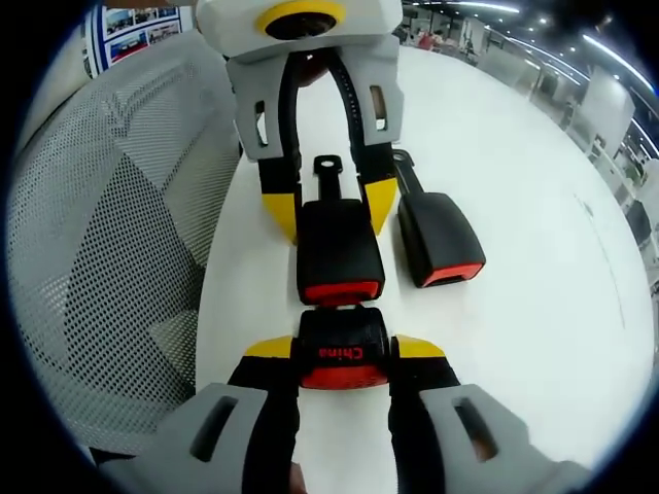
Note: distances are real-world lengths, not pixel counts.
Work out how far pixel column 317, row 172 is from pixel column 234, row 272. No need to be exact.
Approx. 118 mm.
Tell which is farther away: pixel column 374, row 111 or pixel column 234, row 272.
Pixel column 234, row 272.
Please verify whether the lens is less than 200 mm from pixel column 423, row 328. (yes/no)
Yes.
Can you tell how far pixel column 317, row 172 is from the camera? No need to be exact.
Approx. 199 mm.
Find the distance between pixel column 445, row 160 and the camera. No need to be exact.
Approx. 225 mm.
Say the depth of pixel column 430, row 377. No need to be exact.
Approx. 67 mm.
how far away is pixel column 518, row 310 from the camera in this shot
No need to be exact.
Approx. 136 mm.
